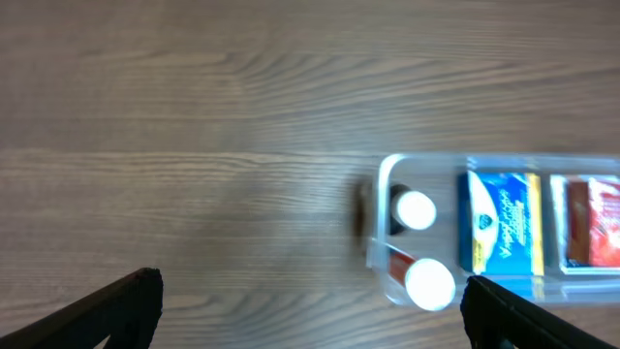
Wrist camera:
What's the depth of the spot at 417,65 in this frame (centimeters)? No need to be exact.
39 cm.

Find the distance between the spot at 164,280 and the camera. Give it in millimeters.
346 mm.

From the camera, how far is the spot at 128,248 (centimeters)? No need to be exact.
35 cm.

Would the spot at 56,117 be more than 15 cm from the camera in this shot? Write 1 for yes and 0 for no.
1

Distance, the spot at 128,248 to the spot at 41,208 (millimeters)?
105 mm.

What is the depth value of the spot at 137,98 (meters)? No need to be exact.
0.36 m.

